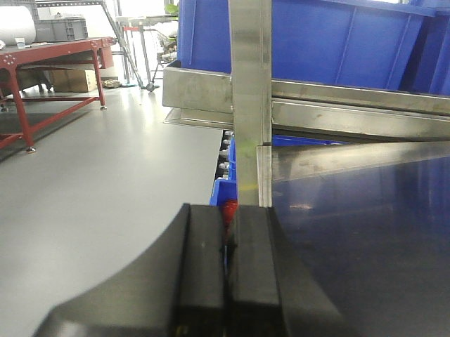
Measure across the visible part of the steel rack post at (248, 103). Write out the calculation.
Actual size ~ 6.2 cm
Endpoints: (233, 103), (271, 103)
Size in pixels = 271 - 233 = 38 px
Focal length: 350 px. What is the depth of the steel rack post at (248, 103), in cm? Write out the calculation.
Depth = focal length * actual size / size in pixels = 350 * 6.2 / 38 = 57.1 cm
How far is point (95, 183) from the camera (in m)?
2.18
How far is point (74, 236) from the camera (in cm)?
169.4
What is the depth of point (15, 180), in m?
2.29
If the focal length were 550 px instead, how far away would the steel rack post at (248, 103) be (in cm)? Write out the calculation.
Depth = focal length * actual size / size in pixels = 550 * 6.2 / 38 = 89.7 cm
